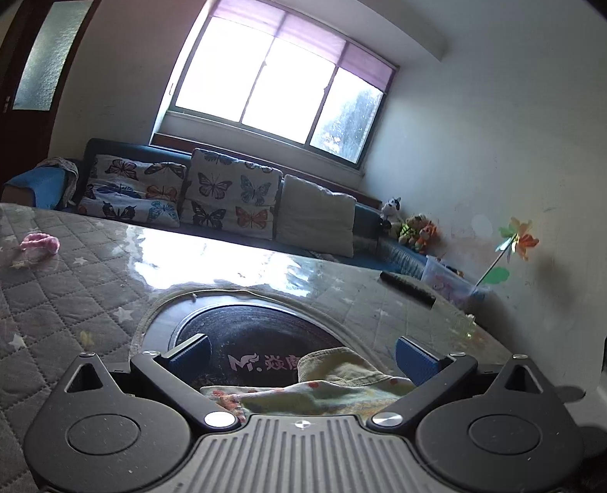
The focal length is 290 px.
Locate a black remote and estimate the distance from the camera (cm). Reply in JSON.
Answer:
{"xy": [408, 287], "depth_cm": 71.8}

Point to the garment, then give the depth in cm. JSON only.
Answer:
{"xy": [340, 373], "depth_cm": 30.4}

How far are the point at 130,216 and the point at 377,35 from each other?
2722 mm

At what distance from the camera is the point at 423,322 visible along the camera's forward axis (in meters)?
0.56

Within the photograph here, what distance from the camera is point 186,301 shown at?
1.158 feet

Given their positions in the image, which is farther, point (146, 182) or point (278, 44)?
point (278, 44)

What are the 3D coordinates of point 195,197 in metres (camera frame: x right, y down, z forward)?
(-0.660, -0.308, 1.658)

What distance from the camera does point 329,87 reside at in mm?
2680

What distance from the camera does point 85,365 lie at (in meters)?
0.07

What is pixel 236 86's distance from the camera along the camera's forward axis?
7.825ft

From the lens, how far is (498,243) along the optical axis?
5.273ft

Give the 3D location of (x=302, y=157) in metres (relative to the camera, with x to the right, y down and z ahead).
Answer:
(-0.006, -0.886, 2.756)

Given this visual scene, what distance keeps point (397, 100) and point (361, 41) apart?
777 millimetres

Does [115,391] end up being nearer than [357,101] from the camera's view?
Yes

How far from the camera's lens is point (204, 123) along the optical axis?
2.27 meters

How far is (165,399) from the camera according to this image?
65 mm

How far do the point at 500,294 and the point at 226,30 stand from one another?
313.3cm

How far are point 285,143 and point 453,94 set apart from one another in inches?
65.13
